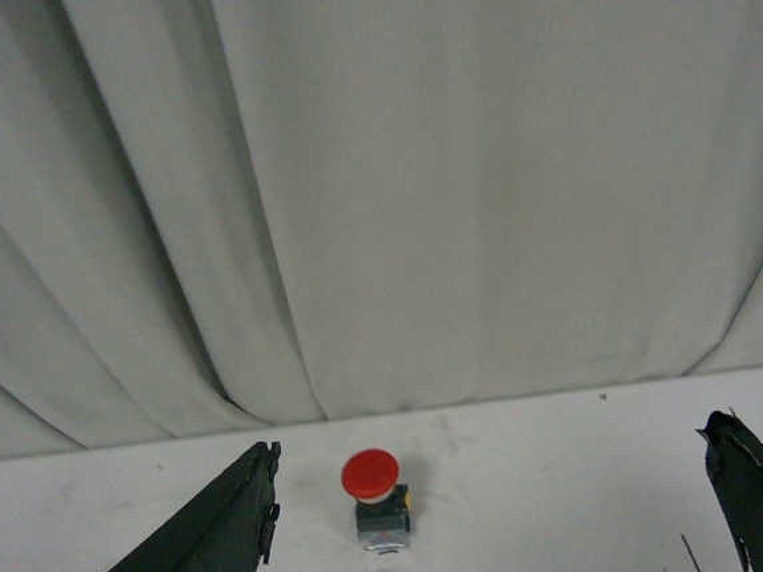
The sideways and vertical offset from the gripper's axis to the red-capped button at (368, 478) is 2in left and 7in down.
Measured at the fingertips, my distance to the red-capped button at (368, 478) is 10in.
